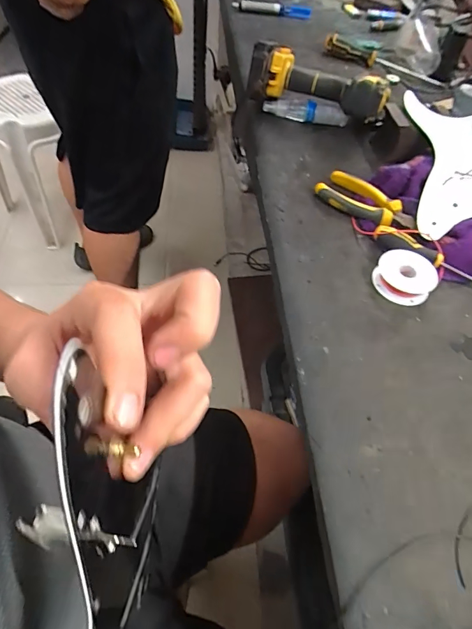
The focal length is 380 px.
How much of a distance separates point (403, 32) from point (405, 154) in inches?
22.34

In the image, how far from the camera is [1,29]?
182.5cm

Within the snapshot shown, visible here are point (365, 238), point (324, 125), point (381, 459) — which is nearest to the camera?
point (381, 459)

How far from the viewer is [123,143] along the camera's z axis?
0.763 m

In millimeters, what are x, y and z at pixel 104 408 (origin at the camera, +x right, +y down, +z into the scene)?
(-52, 37, 151)

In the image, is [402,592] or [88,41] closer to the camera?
[402,592]

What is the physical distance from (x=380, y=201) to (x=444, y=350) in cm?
20.7

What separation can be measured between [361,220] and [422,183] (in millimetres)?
97

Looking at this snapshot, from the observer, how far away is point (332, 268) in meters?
0.434

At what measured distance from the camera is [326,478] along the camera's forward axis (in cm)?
30.8

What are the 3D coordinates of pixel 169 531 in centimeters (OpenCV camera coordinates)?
(-7.6, 25.0, 44.0)

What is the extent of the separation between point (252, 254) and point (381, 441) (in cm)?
119.6

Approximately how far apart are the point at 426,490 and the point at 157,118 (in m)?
0.682

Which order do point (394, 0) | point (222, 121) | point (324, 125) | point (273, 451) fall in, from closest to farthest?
point (273, 451), point (324, 125), point (394, 0), point (222, 121)

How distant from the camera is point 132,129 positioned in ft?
2.371

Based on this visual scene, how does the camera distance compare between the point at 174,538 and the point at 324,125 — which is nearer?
the point at 174,538

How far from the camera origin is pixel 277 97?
0.614m

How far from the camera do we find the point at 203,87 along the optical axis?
72.56 inches

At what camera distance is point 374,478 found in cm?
31.0

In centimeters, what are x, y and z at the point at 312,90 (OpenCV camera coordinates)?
(12.2, -35.5, 60.6)

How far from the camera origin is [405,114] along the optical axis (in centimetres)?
56.6

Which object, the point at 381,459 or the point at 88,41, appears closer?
the point at 381,459
